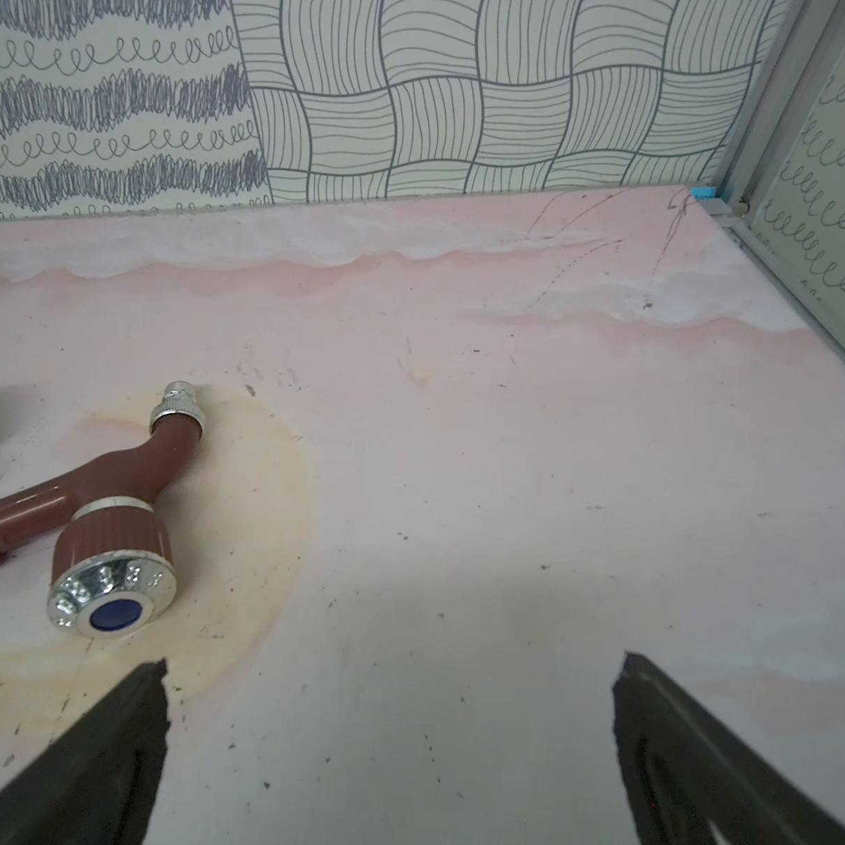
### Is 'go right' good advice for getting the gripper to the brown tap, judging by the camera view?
no

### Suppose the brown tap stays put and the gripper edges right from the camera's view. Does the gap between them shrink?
no

